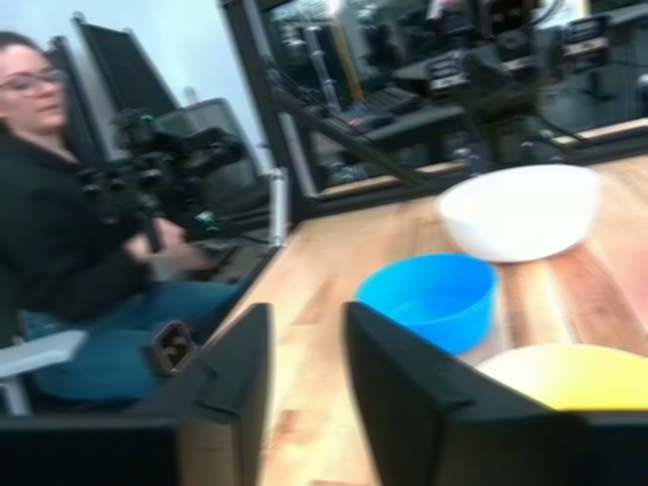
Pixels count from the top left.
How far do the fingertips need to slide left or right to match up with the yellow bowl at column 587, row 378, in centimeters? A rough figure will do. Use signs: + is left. -18
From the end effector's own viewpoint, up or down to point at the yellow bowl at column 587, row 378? down
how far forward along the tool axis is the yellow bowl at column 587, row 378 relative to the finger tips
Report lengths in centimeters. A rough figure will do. 11
